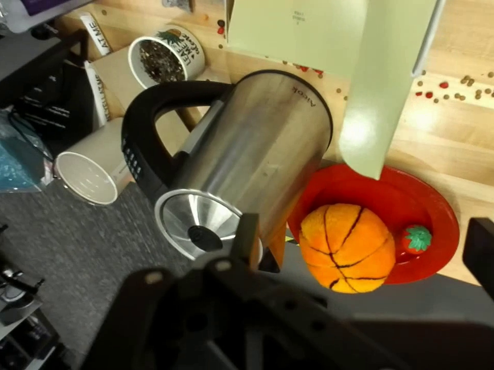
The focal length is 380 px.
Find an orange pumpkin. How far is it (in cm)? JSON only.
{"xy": [348, 250], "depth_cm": 52.0}
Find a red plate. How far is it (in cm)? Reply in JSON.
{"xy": [427, 206], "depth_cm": 52.6}
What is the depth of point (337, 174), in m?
0.533
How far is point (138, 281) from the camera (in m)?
0.102
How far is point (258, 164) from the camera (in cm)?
38.4
